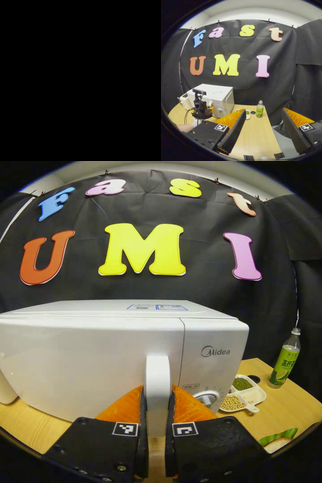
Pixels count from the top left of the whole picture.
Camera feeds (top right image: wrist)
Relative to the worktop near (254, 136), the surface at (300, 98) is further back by 24.9 cm.
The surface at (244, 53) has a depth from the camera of 84.5 cm.
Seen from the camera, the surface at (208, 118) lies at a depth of 53.3 cm.
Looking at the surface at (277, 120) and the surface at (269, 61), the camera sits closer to the surface at (269, 61).
